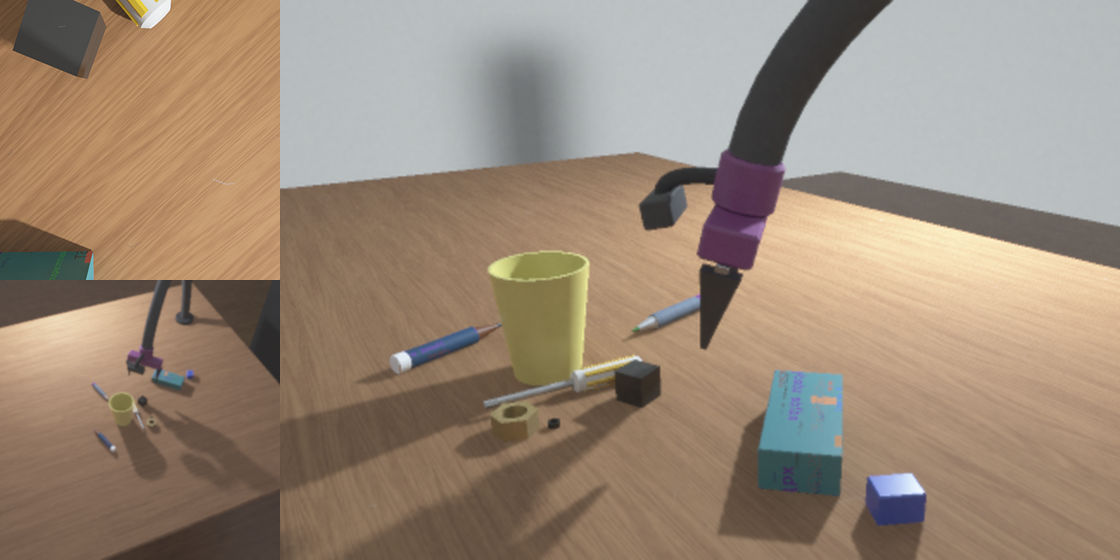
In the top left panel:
**Question:** Is the surface at (144, 160) more in the foreground than the cube at (61, 34)? (yes/no)
**Answer:** no

**Question:** Let me know the depth of the surface at (221, 47).
**Answer:** 14.5 cm

**Question:** Estimate the distance between the camera and the surface at (279, 84).
**Answer:** 14.9 cm

**Question:** Guess how far the surface at (71, 274) is from the lens.
**Answer:** 14.2 cm

**Question:** How far does the surface at (105, 61) lie from the point of view of this shot?
**Answer:** 14.4 cm

**Question:** dist the cube at (61, 34) to the surface at (221, 47)?
**Answer:** 8.1 cm

